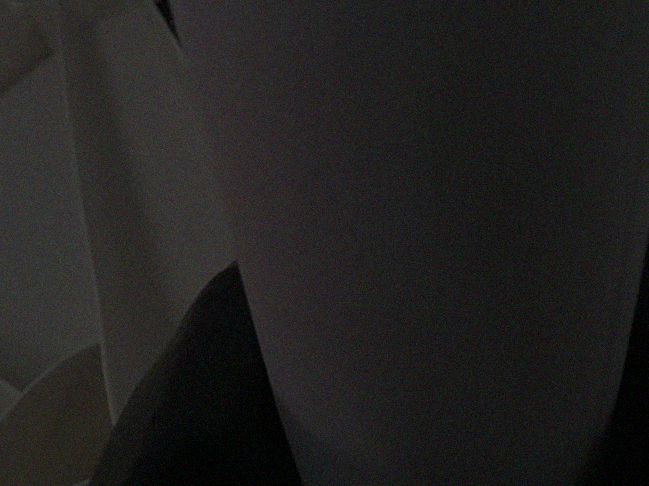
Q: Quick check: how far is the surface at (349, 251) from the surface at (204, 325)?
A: Approximately 0.9 inches.
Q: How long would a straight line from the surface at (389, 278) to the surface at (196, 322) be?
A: Approximately 1.1 inches.
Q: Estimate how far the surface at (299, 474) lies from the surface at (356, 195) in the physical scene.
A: Approximately 1.3 inches.
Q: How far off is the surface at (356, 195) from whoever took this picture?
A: Approximately 2.1 inches.
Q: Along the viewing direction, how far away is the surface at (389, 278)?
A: Approximately 2.1 inches.
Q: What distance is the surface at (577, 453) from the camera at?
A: Approximately 2.4 inches.
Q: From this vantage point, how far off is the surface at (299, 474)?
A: Approximately 2.7 inches.
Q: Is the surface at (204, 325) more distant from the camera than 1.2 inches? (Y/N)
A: Y.
